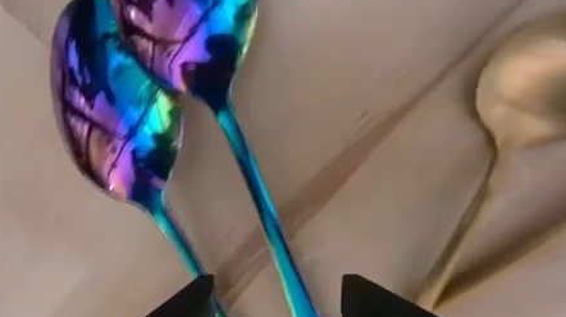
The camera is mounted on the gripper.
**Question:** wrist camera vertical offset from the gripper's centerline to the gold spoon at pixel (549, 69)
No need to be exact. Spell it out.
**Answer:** Up: five centimetres

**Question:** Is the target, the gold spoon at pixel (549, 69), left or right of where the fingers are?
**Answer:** Right

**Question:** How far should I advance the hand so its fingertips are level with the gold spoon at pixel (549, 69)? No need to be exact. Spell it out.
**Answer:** Two centimetres

